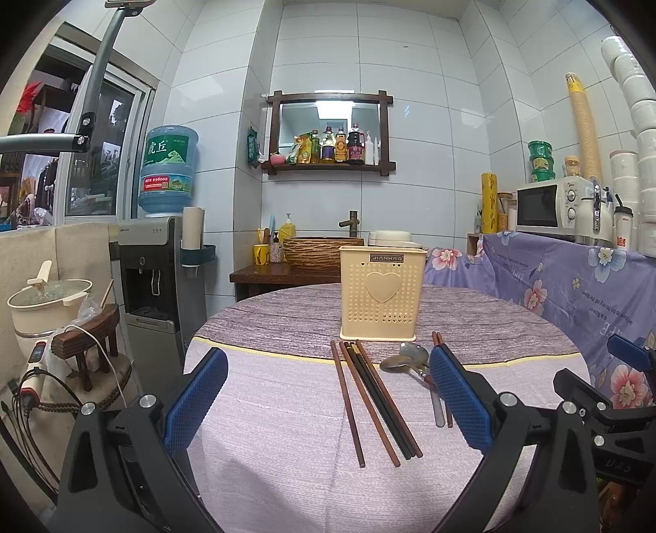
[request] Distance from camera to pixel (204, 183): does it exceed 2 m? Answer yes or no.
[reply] no
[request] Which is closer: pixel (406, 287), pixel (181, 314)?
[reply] pixel (406, 287)
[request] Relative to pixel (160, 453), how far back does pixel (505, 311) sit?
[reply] 0.481 m
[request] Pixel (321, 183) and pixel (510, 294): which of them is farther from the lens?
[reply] pixel (321, 183)
